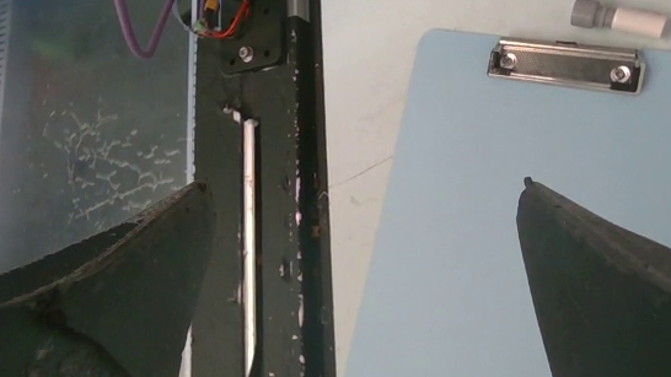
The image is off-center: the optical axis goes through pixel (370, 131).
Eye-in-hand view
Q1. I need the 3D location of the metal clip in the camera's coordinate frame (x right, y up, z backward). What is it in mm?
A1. 128, 45, -351

